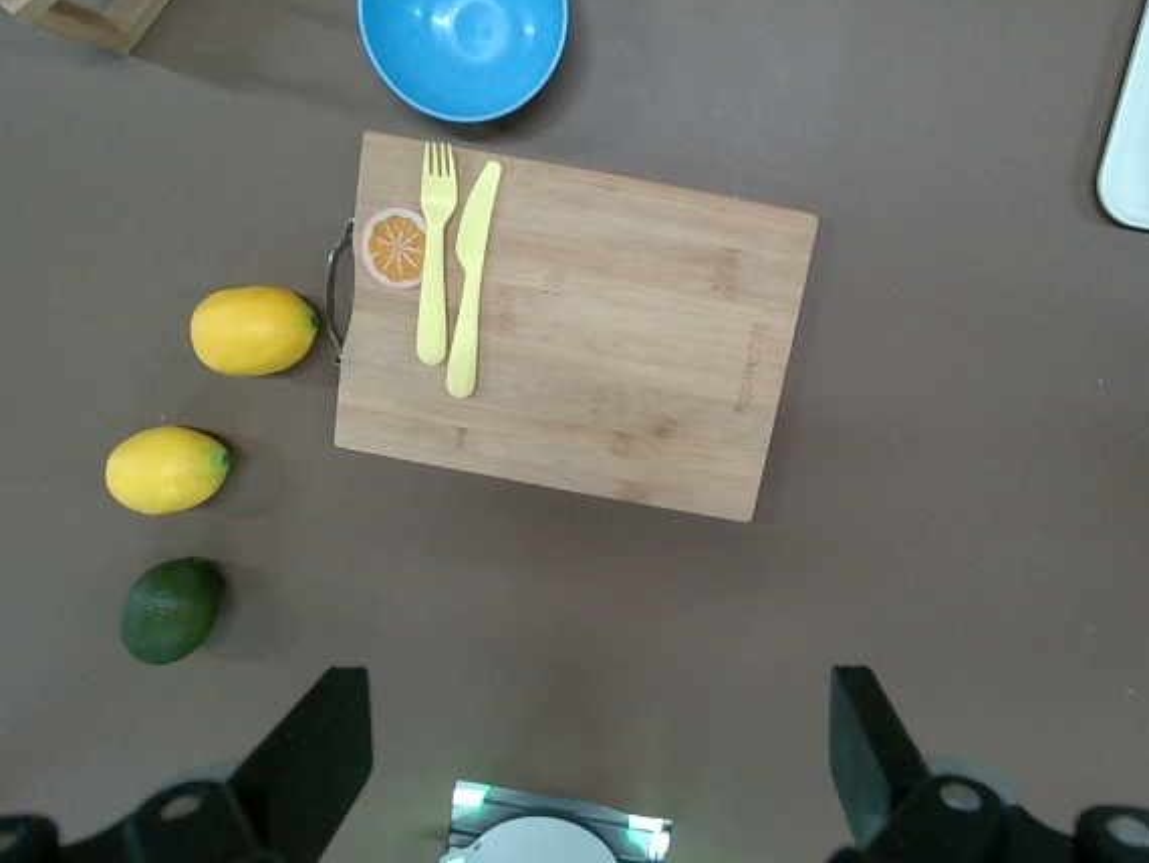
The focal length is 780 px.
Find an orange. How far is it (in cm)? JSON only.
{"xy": [392, 247], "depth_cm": 56.4}
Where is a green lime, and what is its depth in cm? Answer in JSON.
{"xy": [172, 601], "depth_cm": 59.5}
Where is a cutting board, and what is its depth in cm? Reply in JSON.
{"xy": [637, 319], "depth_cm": 57.5}
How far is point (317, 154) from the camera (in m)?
0.567
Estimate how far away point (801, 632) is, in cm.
63.7
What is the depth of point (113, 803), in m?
0.692
